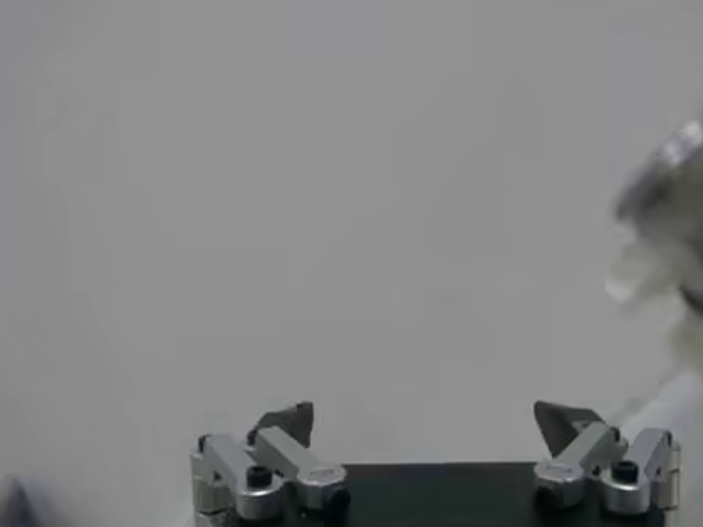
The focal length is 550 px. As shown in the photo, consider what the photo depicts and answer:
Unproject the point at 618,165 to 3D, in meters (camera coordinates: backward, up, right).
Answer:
(-0.601, 0.110, 0.301)

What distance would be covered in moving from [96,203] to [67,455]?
0.36 metres

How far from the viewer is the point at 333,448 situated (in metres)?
0.70

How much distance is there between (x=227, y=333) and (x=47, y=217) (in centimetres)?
29.8

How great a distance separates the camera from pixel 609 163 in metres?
0.60

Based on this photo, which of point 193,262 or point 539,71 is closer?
point 539,71

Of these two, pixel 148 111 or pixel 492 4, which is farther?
pixel 148 111

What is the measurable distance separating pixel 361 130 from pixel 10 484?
2.327 feet

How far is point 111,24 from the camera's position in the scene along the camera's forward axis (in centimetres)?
74.7

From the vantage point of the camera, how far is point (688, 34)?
1.887 ft

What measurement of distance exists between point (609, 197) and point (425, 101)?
240 mm

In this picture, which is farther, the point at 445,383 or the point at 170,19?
the point at 170,19

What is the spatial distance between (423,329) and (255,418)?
0.829ft

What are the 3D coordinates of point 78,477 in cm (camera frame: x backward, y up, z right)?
(-79.4, -30.2, -38.3)

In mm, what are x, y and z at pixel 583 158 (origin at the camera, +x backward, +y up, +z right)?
(-610, 119, 264)

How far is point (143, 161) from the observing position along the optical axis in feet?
2.44

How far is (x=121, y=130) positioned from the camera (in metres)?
0.75

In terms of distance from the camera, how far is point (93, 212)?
766 mm

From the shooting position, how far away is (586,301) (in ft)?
2.03

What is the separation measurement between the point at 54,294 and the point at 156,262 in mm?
162

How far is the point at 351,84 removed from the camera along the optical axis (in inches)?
26.44
